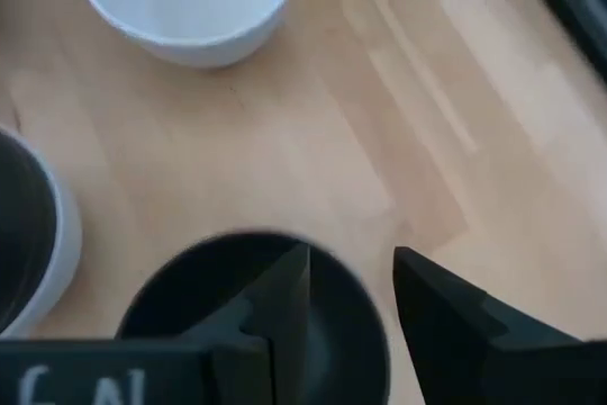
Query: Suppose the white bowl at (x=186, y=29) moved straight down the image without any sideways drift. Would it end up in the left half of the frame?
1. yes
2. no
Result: 1
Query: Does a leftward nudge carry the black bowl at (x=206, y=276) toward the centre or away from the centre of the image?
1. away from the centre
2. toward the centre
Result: 1
